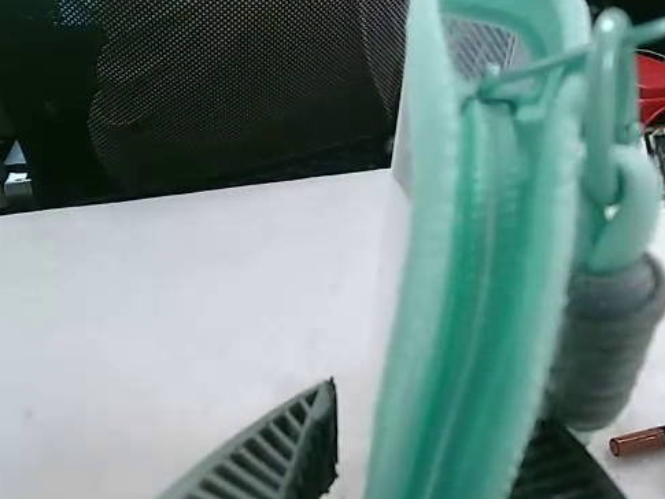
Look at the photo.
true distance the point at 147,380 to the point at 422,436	10.1 inches
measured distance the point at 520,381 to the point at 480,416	0.3 inches
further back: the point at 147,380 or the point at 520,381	The point at 147,380
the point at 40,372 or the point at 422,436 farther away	The point at 40,372
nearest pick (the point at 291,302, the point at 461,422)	The point at 461,422
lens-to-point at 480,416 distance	3.6 inches
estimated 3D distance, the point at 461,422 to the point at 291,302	11.3 inches
